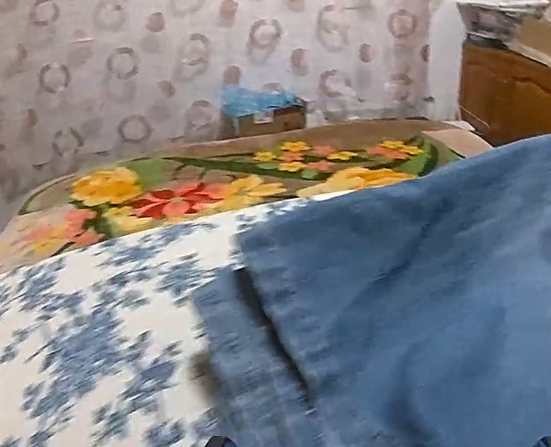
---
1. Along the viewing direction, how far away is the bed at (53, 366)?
~0.256 m
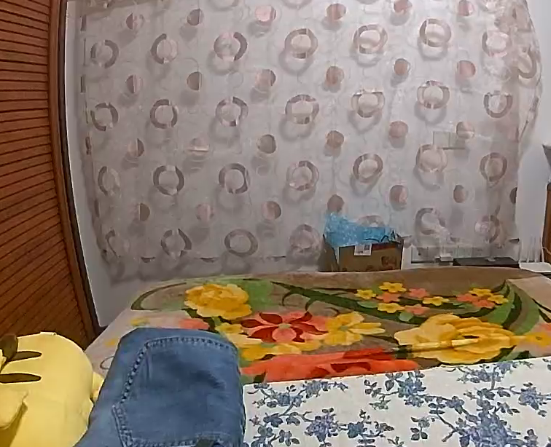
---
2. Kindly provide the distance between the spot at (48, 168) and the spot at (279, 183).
~1.177 m
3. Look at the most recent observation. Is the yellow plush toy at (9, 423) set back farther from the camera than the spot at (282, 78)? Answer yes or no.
no
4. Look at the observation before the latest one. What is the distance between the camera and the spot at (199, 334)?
~0.264 m
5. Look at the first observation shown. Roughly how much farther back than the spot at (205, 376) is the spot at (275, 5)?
~1.596 m
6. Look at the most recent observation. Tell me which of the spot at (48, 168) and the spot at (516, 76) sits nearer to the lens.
the spot at (48, 168)
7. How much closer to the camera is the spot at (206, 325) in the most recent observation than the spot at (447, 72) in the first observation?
0.927 m
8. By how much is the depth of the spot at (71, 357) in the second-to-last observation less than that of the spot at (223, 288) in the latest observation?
1.141 m
